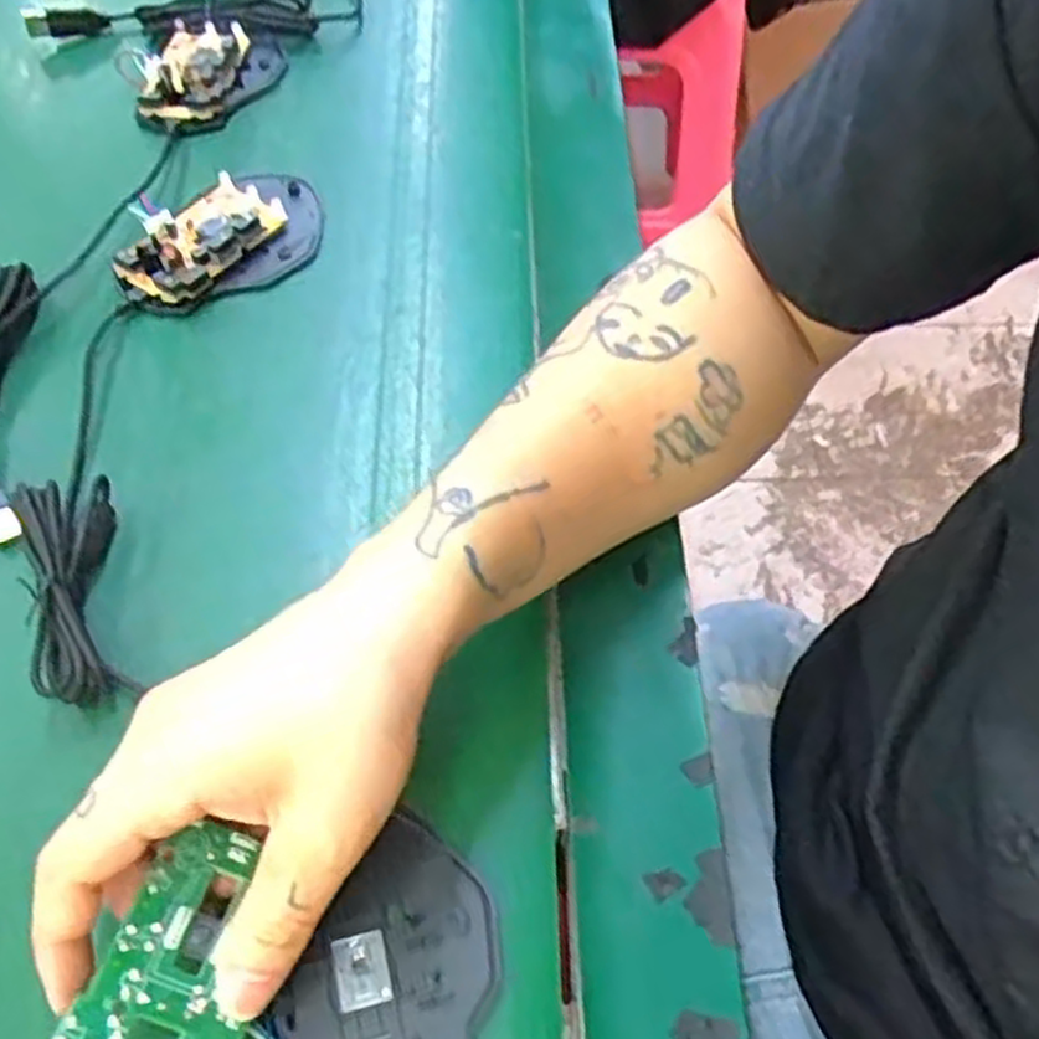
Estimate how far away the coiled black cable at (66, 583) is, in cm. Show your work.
Opposite edges: (54, 480), (86, 710)
True size ~ 8.7 cm
Size in pixels = sqrt((86 - 54)**2 + (710 - 480)**2) = 232 px
Focal length ~ 960 px
Distance from the camera = focal length * true size / size in pixels = 960 * 8.7 / 232 = 36.0 cm
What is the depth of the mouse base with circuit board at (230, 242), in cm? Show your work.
Opposite edges: (112, 270), (322, 206)
True size ~ 10.6 cm
Size in pixels = sqrt((322 - 112)**2 + (270 - 206)**2) = 220 px
Distance from the camera = focal length * true size / size in pixels = 960 * 10.6 / 220 = 46.3 cm
